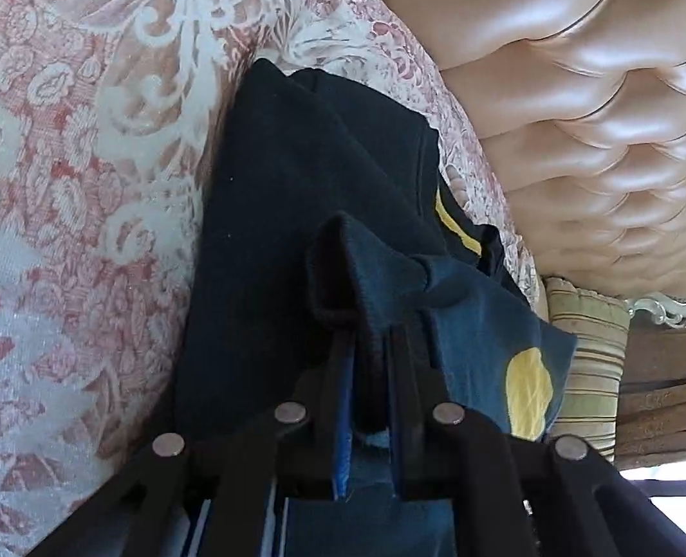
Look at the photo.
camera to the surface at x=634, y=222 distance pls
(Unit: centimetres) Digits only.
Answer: 58.7
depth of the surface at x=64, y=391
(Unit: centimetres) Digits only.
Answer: 8.2
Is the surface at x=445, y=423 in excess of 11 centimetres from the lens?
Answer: no
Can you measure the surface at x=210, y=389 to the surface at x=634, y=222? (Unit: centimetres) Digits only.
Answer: 75.9
